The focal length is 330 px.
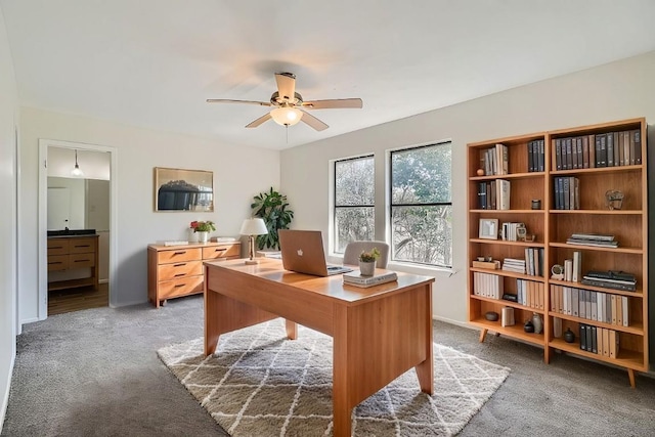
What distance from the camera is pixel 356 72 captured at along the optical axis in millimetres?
2703

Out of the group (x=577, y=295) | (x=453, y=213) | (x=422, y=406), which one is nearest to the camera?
(x=422, y=406)

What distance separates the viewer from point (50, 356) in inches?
108

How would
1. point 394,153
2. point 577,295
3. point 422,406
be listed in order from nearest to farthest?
point 422,406 → point 577,295 → point 394,153

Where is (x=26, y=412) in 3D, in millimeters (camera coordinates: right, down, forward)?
(-1774, 1145, 1963)

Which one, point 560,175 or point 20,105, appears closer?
point 560,175

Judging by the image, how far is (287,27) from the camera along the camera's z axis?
206 cm

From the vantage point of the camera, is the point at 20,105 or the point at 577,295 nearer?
the point at 577,295

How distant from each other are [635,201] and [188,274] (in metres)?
4.64

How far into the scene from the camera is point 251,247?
2.80 metres

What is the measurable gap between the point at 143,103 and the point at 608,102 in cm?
418

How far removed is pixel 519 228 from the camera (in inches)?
113

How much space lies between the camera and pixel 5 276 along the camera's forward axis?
2158 millimetres

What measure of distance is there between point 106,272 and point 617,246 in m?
6.73

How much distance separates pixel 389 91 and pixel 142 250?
3719 mm

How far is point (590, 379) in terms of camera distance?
2.37 meters

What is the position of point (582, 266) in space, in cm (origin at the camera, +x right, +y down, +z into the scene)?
(201, 38, 263)

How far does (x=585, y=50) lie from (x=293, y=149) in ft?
13.3

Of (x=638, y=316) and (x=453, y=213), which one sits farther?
(x=453, y=213)

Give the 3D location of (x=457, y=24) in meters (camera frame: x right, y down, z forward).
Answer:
(0.79, -1.18, 2.03)

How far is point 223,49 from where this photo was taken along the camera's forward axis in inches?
91.7

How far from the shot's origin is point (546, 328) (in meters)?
2.61

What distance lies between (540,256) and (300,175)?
3.67 m
